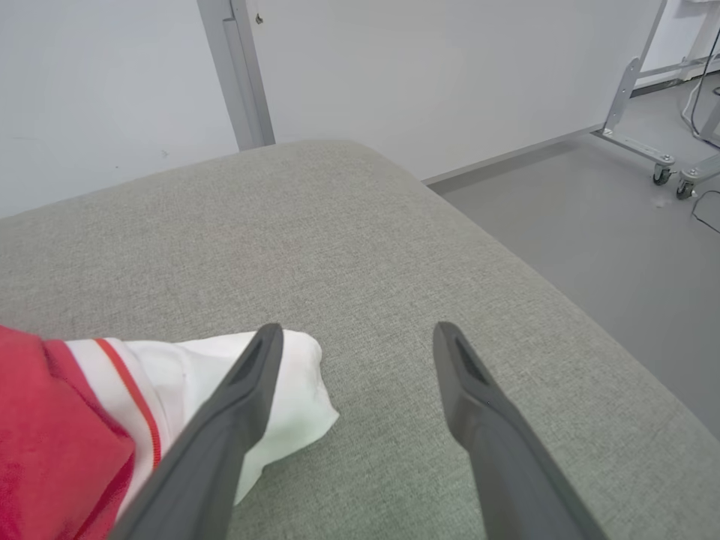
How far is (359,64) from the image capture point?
58.9 cm

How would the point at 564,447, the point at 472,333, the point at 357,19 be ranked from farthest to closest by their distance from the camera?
the point at 357,19 → the point at 472,333 → the point at 564,447

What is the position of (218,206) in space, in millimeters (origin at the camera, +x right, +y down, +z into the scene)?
(-117, -52, 302)

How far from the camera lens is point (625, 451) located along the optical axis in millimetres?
170

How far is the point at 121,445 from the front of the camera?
0.127m

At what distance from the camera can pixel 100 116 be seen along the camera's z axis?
0.437 m

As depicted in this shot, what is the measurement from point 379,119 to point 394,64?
9.0 cm

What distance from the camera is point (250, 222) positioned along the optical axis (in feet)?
0.936

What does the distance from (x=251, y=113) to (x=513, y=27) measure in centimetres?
51.6

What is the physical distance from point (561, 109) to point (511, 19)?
0.980 ft

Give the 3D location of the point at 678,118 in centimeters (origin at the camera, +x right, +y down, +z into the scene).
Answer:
(90.5, -43.0, 105.2)

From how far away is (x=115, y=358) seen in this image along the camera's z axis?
5.46 inches

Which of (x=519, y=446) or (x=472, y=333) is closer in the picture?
(x=519, y=446)

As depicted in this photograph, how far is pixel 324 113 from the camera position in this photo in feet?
1.992

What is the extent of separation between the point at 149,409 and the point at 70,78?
45.6cm

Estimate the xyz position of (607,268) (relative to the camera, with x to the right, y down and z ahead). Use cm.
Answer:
(45.2, -0.2, 68.8)

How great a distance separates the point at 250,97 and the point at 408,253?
40.6 centimetres

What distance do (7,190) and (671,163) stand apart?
1196 millimetres

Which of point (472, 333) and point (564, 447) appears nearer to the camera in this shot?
point (564, 447)

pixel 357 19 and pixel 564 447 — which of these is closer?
pixel 564 447

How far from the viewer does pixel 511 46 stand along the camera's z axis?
2.325 ft

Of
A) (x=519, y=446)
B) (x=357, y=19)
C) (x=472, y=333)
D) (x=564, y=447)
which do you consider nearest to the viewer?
(x=519, y=446)

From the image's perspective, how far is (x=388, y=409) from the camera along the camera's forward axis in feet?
0.587
